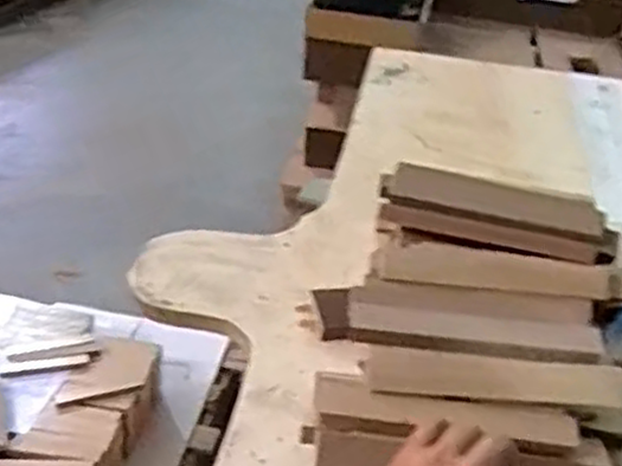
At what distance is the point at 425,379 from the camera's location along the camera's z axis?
0.59 metres

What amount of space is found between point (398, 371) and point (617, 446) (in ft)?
0.60

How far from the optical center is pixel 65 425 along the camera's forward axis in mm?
1732

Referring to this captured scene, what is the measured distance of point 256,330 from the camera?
738 mm

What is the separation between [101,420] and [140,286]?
103.6 cm

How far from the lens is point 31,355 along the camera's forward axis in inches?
74.46

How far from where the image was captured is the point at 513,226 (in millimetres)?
704

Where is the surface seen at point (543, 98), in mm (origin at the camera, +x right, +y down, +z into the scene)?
(349, -202, 1258)

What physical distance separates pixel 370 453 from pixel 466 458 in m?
0.10

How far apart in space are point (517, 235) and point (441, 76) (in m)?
0.66

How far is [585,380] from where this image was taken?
58.4 centimetres

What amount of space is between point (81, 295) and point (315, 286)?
207.2cm

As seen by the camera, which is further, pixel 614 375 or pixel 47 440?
pixel 47 440

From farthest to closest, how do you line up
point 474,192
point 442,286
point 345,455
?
point 474,192
point 442,286
point 345,455

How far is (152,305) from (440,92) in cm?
64.1

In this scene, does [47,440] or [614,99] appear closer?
[614,99]

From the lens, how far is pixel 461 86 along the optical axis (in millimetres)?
1281

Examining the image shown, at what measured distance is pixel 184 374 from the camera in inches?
86.08

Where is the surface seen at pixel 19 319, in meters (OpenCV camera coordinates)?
(-0.674, 0.202, 1.977)

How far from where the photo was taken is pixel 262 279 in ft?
2.66

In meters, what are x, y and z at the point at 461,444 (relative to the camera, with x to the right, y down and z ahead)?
(0.088, 0.124, 0.487)

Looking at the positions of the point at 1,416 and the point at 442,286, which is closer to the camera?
the point at 442,286

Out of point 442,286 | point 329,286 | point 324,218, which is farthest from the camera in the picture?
point 324,218
